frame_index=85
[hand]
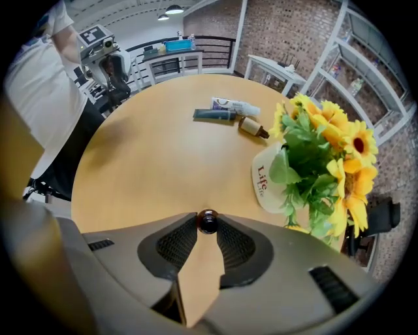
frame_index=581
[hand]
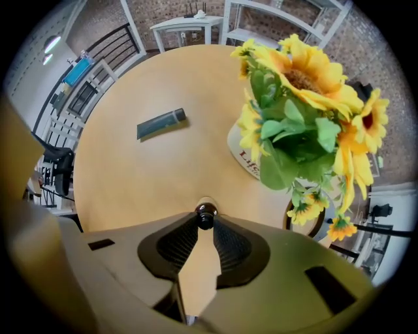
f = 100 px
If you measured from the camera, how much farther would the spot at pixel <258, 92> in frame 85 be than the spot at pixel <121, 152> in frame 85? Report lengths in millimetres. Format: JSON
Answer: {"value_mm": 144}
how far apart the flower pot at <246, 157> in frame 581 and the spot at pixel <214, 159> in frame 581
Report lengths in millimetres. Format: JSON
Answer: {"value_mm": 62}
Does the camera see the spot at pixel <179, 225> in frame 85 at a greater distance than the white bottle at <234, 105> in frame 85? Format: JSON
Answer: {"value": false}
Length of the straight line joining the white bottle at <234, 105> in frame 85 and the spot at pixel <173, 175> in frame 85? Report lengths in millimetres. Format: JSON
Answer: {"value_mm": 233}
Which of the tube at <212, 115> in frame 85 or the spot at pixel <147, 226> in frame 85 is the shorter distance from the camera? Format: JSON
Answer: {"value": "spot at pixel <147, 226> in frame 85"}
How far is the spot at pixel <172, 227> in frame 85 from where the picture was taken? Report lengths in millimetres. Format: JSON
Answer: {"value_mm": 69}
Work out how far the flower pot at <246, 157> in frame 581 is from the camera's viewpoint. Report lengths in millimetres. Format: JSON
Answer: {"value_mm": 147}
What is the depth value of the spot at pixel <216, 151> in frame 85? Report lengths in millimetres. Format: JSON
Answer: {"value_mm": 216}
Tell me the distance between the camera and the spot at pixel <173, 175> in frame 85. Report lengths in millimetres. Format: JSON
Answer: {"value_mm": 191}
